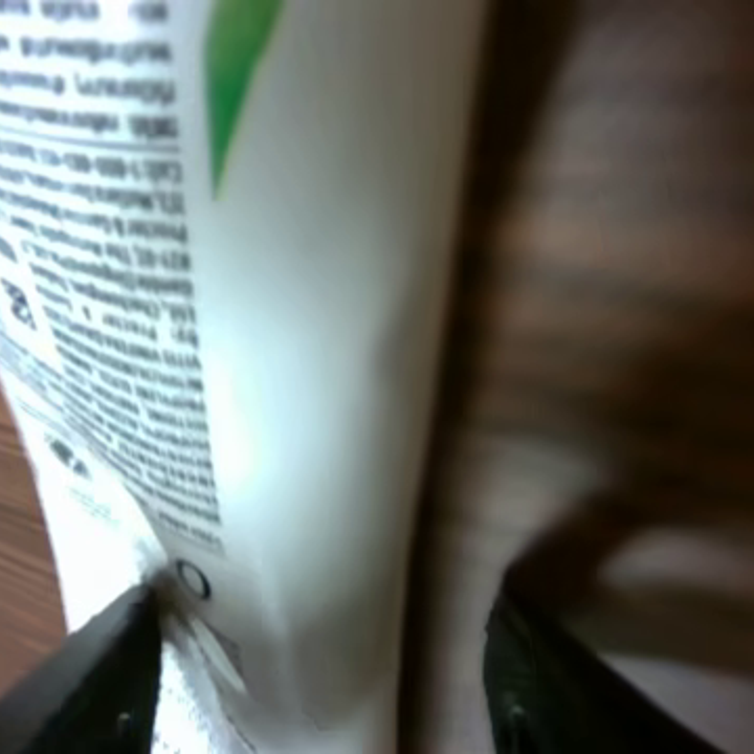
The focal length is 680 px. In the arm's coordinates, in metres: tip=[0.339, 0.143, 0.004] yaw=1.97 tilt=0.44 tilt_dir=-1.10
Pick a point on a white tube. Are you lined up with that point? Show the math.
White tube: at (191, 153)
Going straight down, the gripper lands at: (359, 562)
Offset right in the image ~ -0.003 m
Offset up in the image ~ 0.065 m
Image right, in the arm's axes = (cos(yaw), sin(yaw)) = (cos(1.97), sin(1.97)) = (-0.389, 0.921)
Image up, in the arm's axes = (-sin(yaw), cos(yaw)) = (-0.921, -0.389)
Move = offset right * image right + offset up * image up = -0.003 * (-0.389, 0.921) + 0.065 * (-0.921, -0.389) = (-0.059, -0.028) m
New position = tip + move = (0.339, 0.143) + (-0.059, -0.028) = (0.280, 0.115) m
Length of the move = sqrt((-0.059)**2 + (-0.028)**2) = 0.065 m
Lined up (within 0.02 m)? 0.065 >= 0.02, so no
